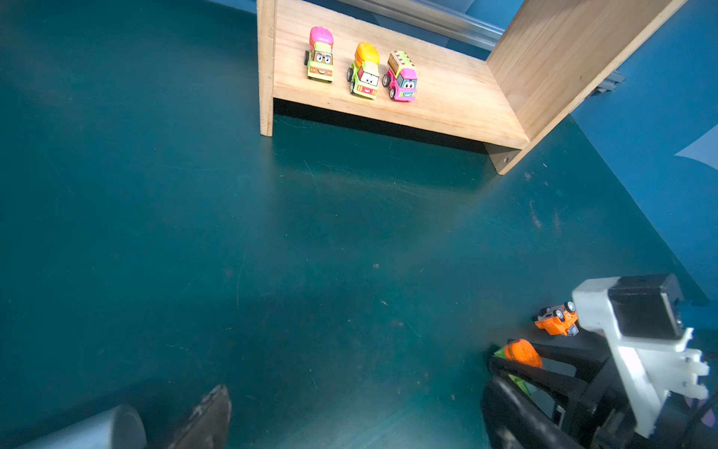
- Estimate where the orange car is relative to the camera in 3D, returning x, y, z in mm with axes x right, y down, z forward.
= (237, 78, 292)
